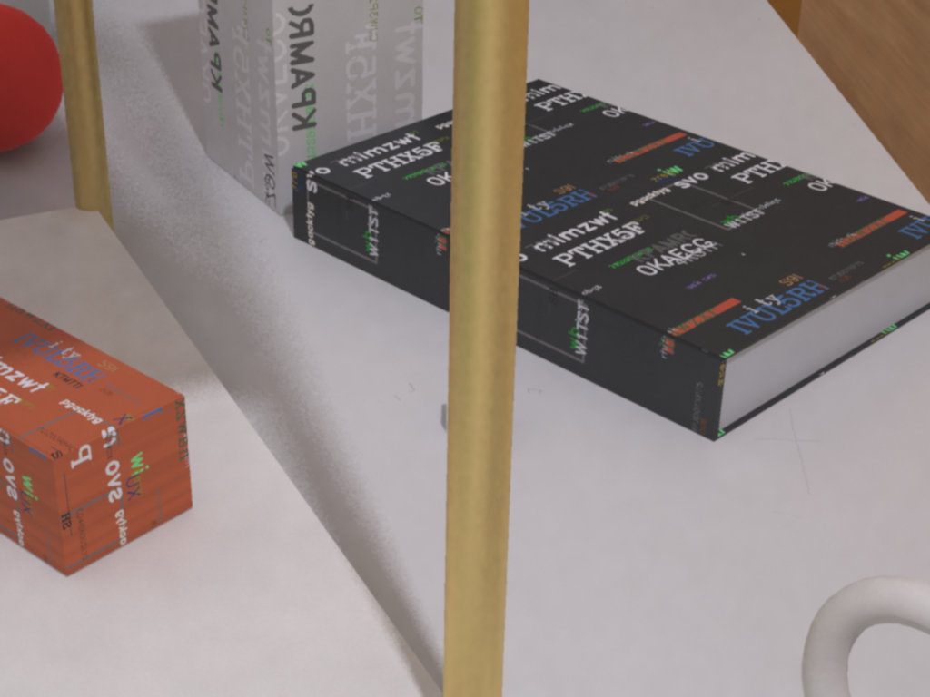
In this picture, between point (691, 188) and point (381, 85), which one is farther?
point (381, 85)

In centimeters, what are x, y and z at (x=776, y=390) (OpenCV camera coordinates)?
(10.3, 1.4, 54.9)

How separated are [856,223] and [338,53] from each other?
209mm

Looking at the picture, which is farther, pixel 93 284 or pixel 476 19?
pixel 93 284

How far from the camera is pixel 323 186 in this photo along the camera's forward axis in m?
0.626

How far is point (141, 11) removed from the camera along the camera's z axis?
0.890 m

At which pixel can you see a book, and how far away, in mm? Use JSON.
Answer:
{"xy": [641, 253], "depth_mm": 575}

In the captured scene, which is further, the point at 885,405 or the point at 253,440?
the point at 885,405

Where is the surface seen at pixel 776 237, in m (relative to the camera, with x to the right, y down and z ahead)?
(0.110, -0.039, 0.589)

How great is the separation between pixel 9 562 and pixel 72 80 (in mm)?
229

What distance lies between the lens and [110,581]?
1.428 feet

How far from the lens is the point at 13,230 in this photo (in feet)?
2.029

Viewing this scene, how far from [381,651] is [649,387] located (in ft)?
0.533

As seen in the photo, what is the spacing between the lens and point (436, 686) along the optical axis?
1.318ft

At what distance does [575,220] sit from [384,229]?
2.76 inches

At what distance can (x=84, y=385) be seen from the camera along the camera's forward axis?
0.448 metres

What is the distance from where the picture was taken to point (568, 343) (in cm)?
56.0

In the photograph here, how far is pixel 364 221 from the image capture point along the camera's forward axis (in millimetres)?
616
